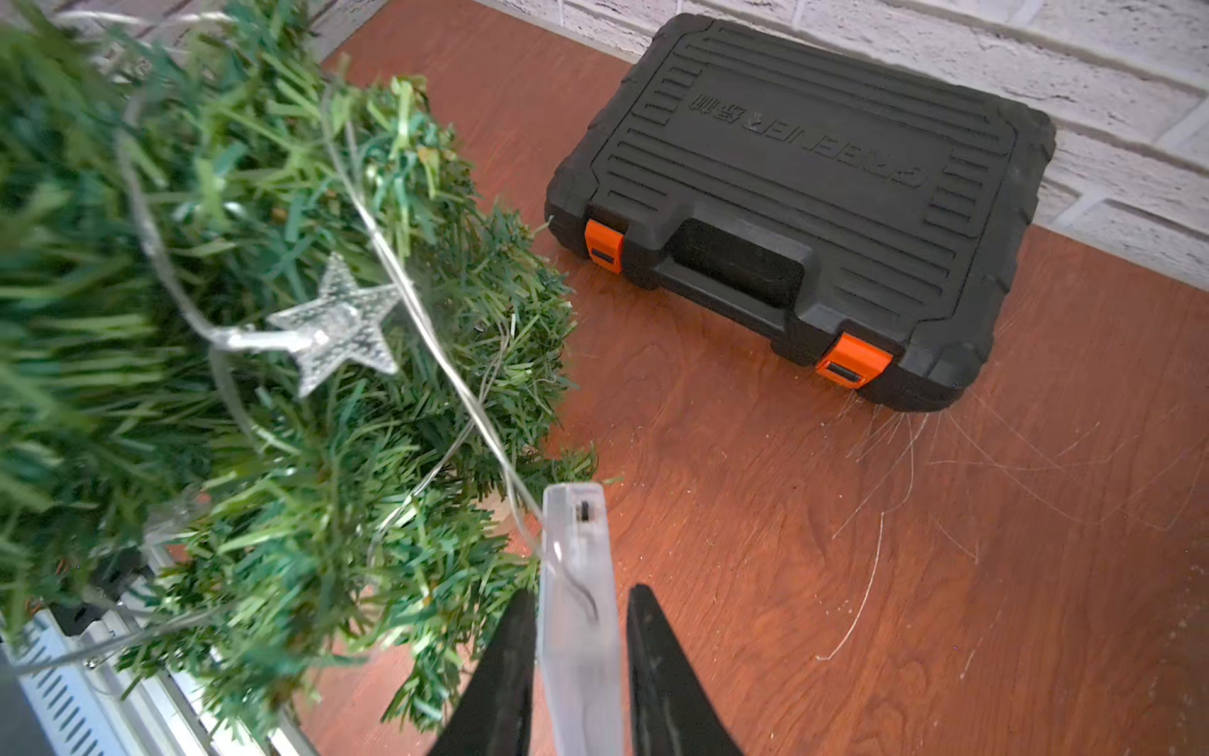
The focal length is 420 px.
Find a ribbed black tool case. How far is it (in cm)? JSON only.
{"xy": [812, 187], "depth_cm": 33.9}
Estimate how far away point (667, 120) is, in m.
0.380
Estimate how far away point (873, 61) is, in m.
0.391
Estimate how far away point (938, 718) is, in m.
0.283
